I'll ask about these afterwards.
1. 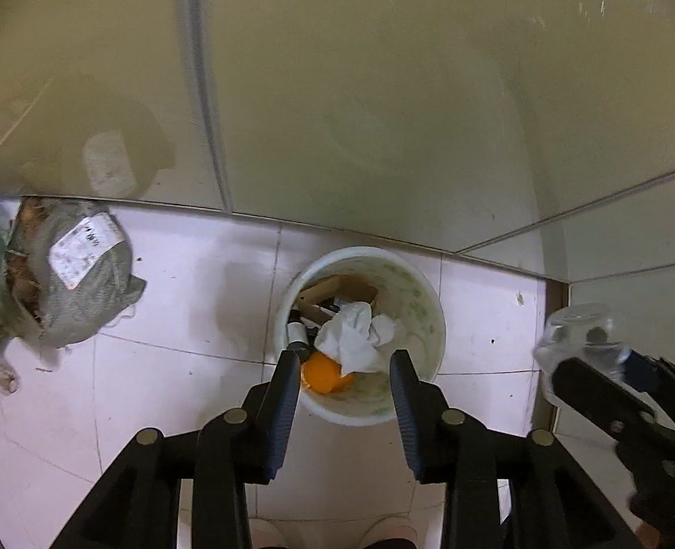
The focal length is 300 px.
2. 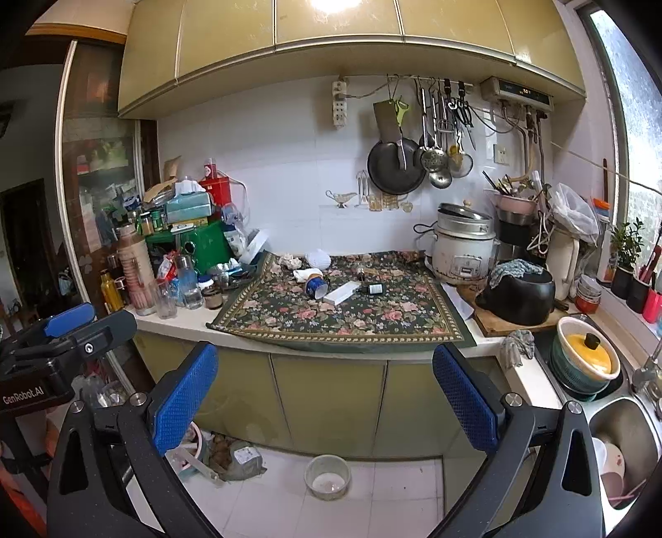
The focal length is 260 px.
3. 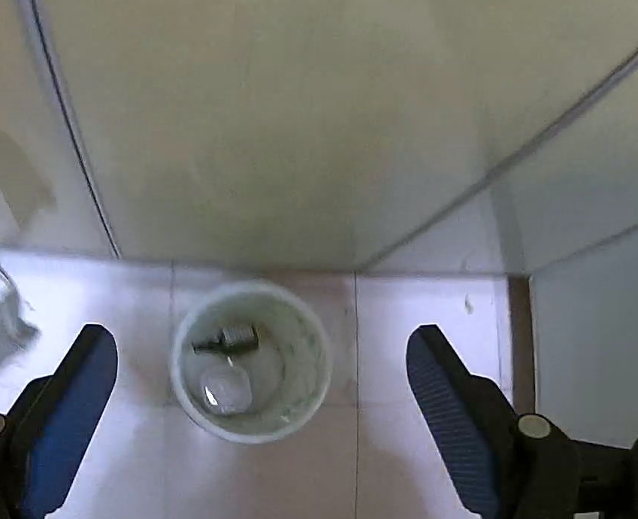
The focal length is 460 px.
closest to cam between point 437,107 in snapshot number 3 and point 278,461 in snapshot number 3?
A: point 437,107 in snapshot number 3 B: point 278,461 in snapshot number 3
A
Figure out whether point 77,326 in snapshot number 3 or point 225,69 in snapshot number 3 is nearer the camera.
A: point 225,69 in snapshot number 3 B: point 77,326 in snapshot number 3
A
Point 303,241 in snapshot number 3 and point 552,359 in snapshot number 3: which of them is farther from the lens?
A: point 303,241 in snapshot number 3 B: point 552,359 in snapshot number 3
B
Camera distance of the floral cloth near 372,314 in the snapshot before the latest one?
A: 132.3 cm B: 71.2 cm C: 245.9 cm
B
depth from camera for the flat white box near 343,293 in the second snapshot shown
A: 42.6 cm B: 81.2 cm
B
